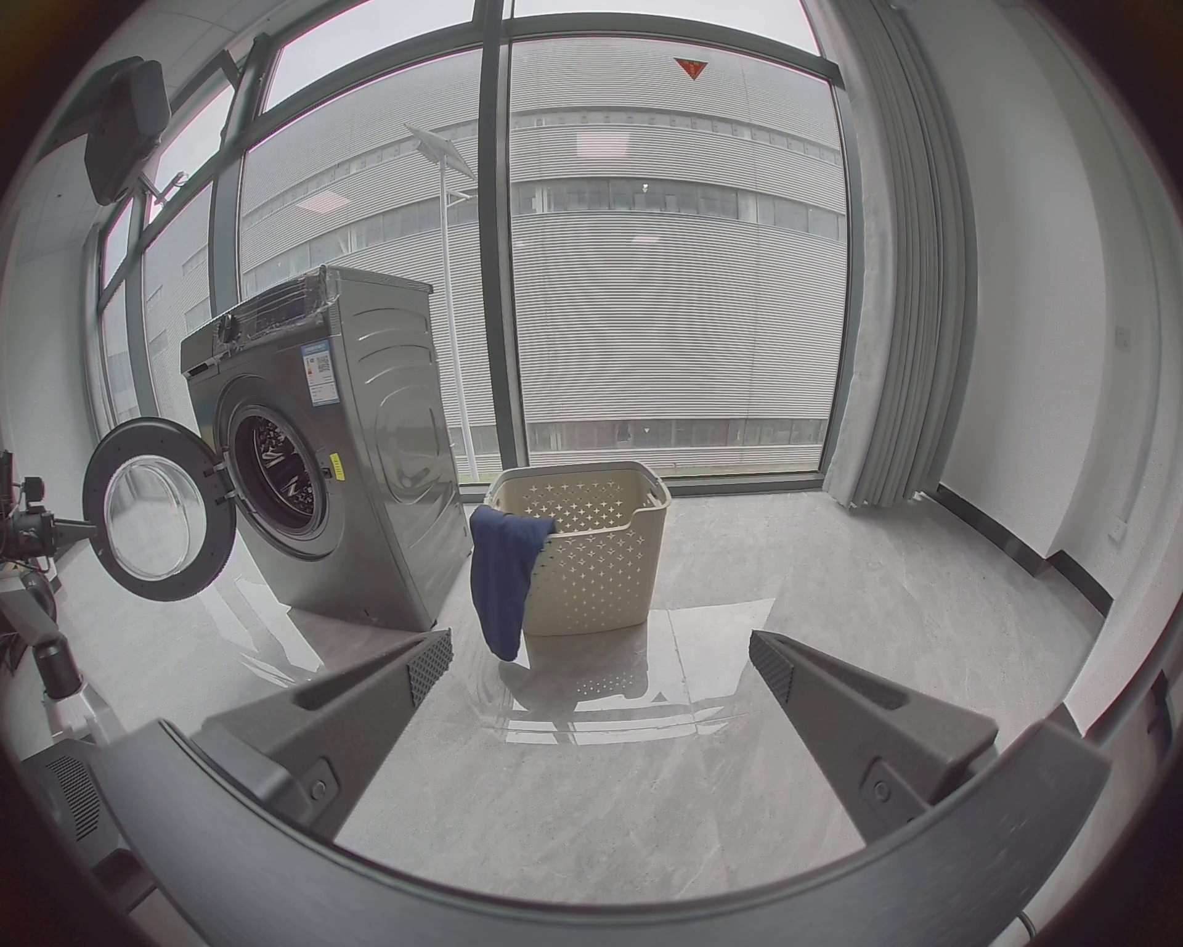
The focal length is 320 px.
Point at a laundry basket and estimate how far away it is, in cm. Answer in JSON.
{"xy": [593, 577], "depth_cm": 64.6}
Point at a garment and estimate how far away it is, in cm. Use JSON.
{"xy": [507, 544], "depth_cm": 54.3}
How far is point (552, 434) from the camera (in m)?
1.316
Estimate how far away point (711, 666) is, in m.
0.623
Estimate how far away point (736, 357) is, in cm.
119.6
